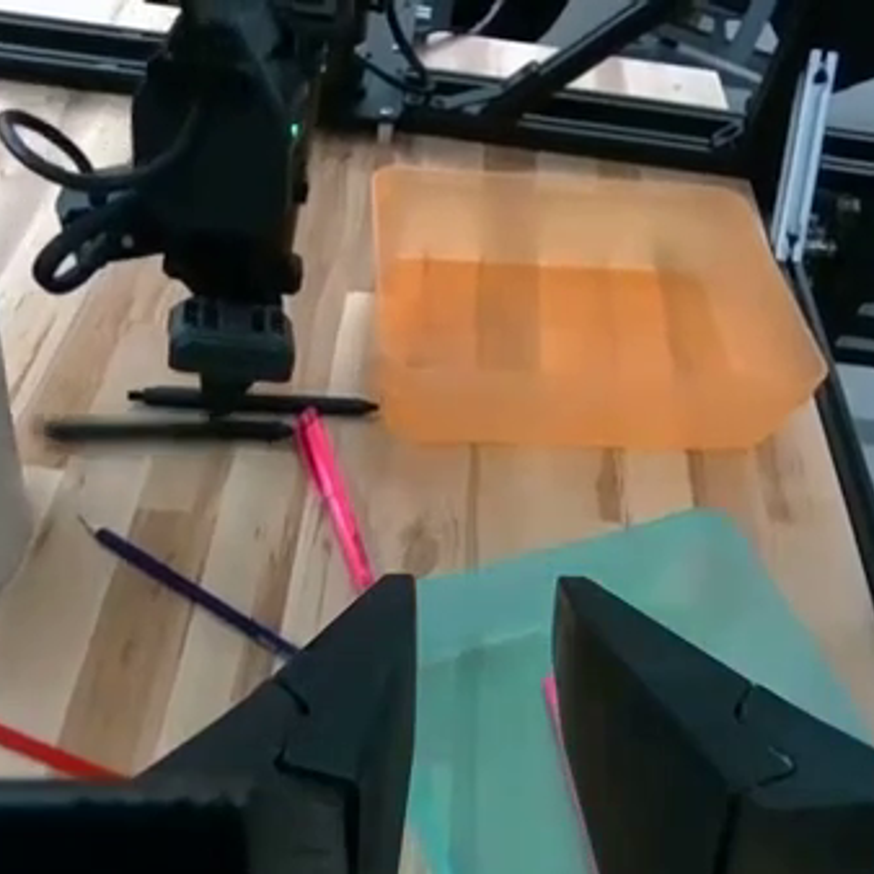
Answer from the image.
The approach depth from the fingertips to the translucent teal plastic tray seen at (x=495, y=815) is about 199 mm.
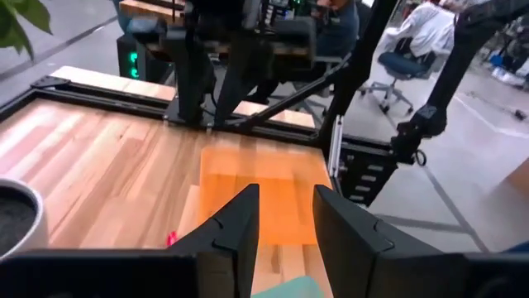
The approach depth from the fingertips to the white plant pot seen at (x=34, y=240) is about 126 mm.
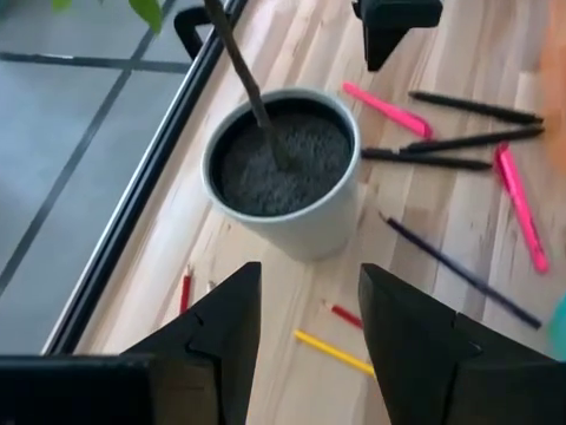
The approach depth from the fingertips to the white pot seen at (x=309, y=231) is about 195 mm.
